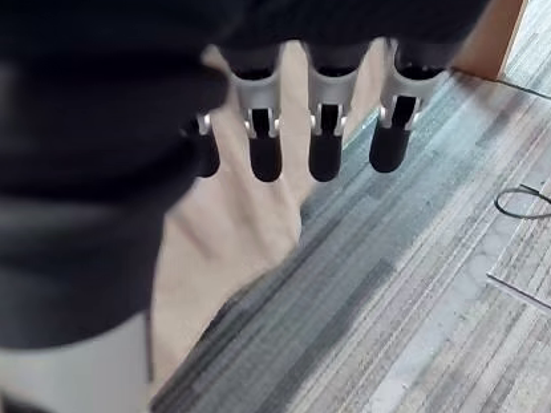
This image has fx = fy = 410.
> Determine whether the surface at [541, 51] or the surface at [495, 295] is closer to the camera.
It looks like the surface at [495, 295] is nearer.
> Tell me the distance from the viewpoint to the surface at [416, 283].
Depth: 59 centimeters.
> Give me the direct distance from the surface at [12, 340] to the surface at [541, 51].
I'd say 106 centimeters.
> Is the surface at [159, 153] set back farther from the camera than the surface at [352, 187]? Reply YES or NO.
NO
